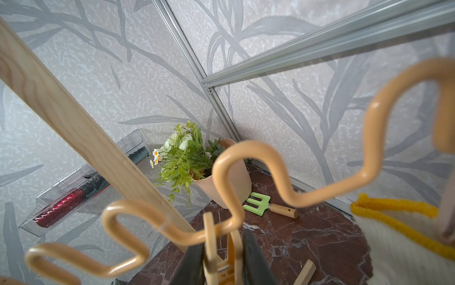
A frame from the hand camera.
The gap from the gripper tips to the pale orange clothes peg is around 2.1 cm.
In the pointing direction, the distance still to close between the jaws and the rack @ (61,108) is 5.4 cm.
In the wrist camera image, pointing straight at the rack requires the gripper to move up.
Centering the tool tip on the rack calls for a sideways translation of 12.1 cm to the left.
